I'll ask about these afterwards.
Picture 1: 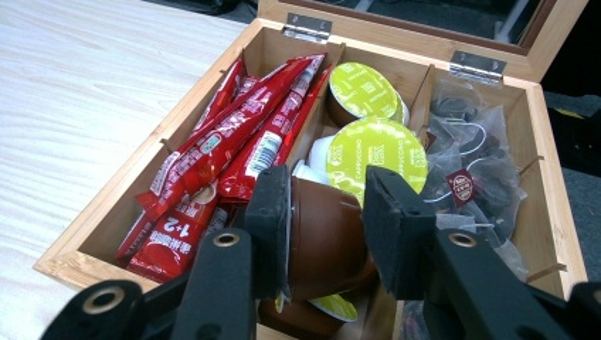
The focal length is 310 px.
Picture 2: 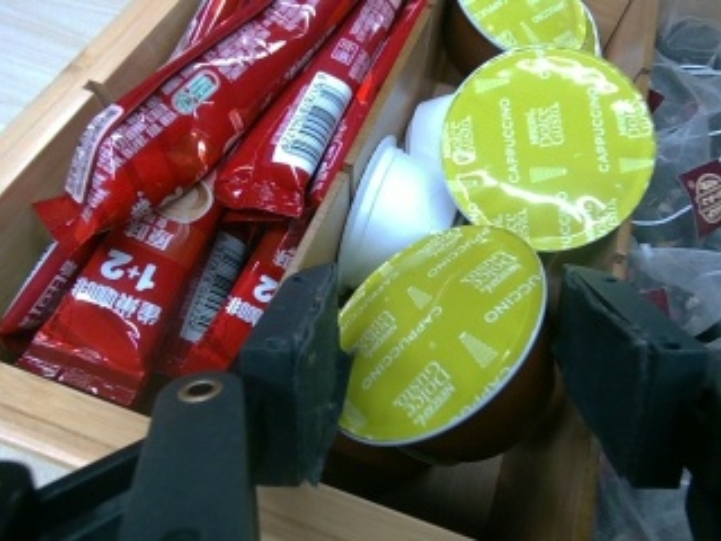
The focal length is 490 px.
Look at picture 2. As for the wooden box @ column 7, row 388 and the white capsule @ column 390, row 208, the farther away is the white capsule.
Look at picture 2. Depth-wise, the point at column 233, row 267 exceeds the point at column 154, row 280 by 2.8 centimeters.
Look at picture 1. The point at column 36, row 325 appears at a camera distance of 18.0 centimeters.
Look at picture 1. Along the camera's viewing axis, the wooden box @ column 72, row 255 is 13.1 centimeters out.
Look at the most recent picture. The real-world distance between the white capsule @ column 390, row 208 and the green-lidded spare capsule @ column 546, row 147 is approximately 4.5 centimeters.
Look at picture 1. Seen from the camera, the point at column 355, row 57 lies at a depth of 24.6 centimeters.
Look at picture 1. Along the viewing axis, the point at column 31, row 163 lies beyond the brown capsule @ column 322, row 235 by 15.5 centimeters.
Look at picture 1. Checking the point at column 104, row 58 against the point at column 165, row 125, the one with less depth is the point at column 165, row 125.
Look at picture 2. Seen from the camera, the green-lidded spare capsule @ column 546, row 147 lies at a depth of 12.0 centimeters.
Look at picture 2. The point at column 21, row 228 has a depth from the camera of 12.3 centimeters.
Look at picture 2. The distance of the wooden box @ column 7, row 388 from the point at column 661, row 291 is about 14.8 centimeters.
